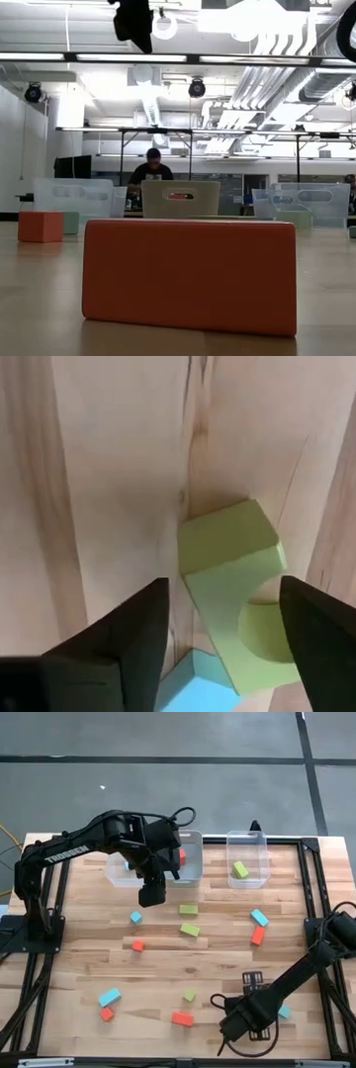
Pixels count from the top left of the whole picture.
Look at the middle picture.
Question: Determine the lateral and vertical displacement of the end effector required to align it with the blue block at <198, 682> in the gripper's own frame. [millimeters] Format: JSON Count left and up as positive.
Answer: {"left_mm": 11, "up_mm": -53}

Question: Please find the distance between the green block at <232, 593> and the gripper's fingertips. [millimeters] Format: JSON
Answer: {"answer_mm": 15}

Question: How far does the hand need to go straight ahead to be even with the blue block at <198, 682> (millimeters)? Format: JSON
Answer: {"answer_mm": 12}

